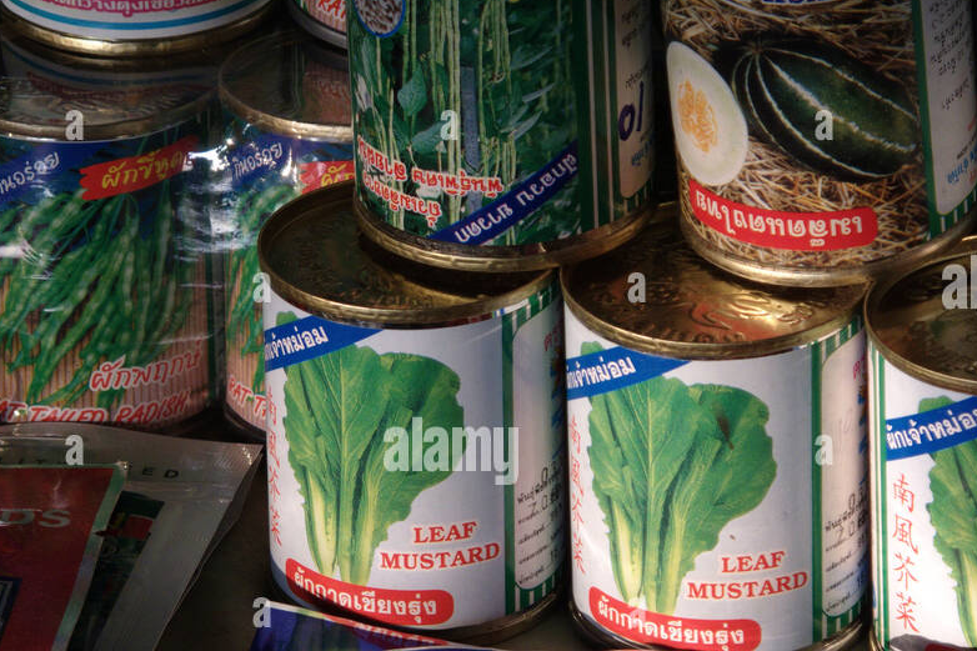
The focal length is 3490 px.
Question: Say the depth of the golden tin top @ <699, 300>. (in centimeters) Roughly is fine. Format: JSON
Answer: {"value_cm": 80}

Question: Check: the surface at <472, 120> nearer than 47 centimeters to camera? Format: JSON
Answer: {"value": false}

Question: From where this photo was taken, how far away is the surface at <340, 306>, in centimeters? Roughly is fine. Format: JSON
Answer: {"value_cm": 79}

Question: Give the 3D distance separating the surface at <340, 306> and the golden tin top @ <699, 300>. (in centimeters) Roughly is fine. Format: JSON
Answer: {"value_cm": 8}

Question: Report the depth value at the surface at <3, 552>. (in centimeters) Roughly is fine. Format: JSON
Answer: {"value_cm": 84}

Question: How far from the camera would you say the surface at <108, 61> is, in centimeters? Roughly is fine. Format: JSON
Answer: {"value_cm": 88}

